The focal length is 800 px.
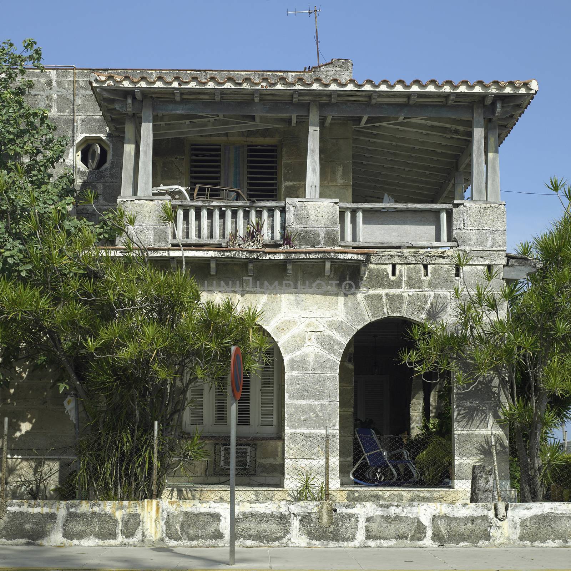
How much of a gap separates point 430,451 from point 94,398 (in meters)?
5.61

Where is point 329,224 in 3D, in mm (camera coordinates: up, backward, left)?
(949, -12477, -683)

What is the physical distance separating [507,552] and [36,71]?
12358 mm

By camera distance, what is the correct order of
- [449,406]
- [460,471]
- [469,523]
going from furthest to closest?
[449,406]
[460,471]
[469,523]

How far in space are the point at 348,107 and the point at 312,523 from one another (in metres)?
6.52

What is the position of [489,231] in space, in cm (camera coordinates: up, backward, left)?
(84, -1255, -318)

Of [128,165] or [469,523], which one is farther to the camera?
[128,165]

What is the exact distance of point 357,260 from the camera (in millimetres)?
12281

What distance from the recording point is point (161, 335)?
10.5 m

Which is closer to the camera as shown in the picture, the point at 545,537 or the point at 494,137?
the point at 545,537

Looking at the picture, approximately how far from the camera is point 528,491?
11.4 meters

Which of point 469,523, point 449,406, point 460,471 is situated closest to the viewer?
point 469,523

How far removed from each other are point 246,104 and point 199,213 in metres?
1.90

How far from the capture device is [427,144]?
48.8 feet

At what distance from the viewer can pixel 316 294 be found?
12516mm

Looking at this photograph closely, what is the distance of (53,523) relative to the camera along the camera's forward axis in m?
9.93

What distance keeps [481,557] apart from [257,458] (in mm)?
5603

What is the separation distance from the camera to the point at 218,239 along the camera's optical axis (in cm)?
1252

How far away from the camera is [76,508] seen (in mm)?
9922

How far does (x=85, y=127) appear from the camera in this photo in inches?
616

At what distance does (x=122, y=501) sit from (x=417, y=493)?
4.63 meters

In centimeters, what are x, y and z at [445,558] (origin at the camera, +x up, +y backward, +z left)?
(-319, -940, -187)
